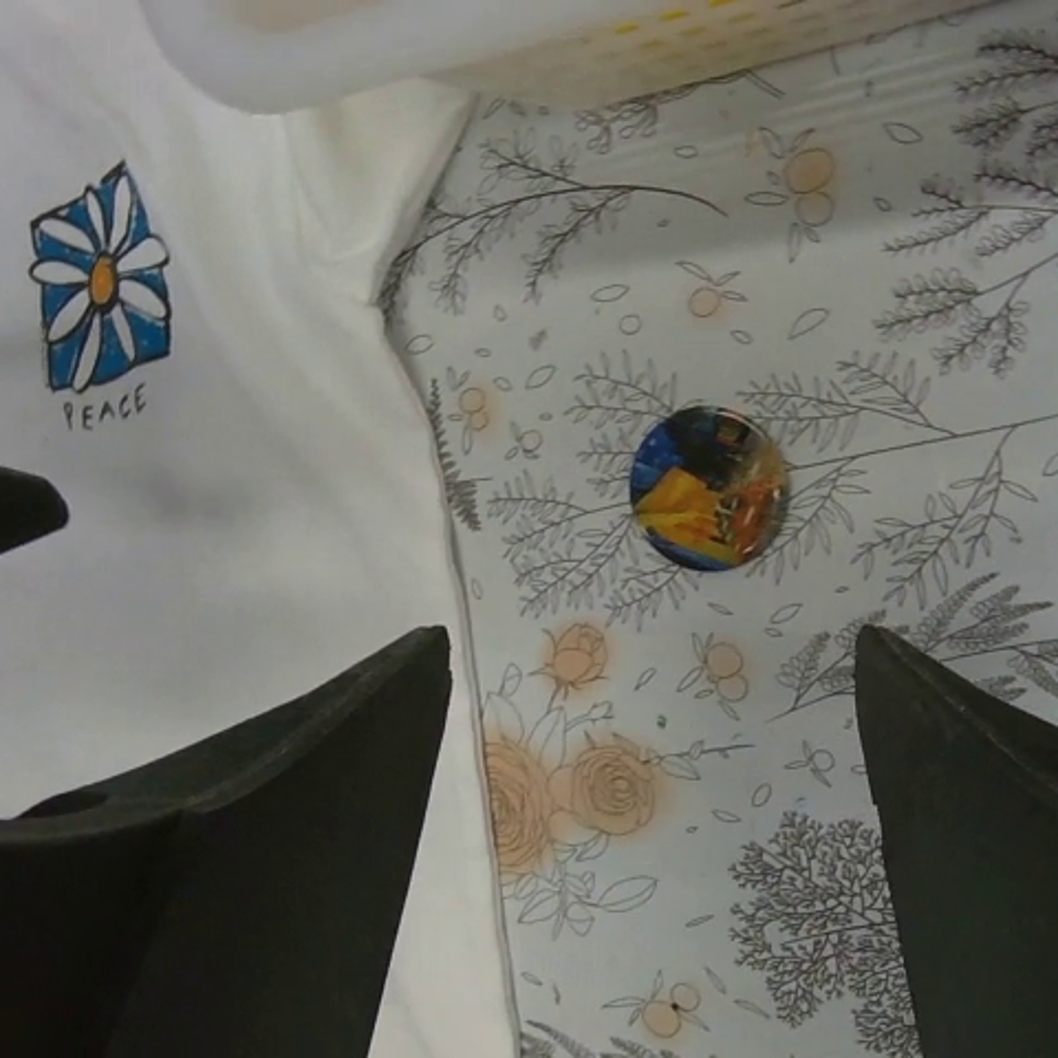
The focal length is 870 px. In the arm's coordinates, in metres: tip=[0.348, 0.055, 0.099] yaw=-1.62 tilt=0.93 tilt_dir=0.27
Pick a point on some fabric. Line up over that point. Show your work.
Fabric: pixel (1017, 258)
Spot straight below the gripper: (783, 610)
Gap right in the image ≈ 0.057 m
Gap up in the image ≈ 0.086 m
Image right, in the arm's axes = (cos(yaw), sin(yaw)) = (cos(-1.62), sin(-1.62)) = (-0.049, -0.999)
Image up, in the arm's axes = (-sin(yaw), cos(yaw)) = (0.999, -0.049)
Move = gap right · image right + gap up · image up = 0.057 · (-0.049, -0.999) + 0.086 · (0.999, -0.049) = (0.083, -0.061) m
Goal = tip + move = (0.348, 0.055) + (0.083, -0.061) = (0.431, -0.006) m
Distance to move = √(0.083² + (-0.061)²) = 0.103 m
Already lined up (within 0.02 m)? 0.103 ≥ 0.02, so no
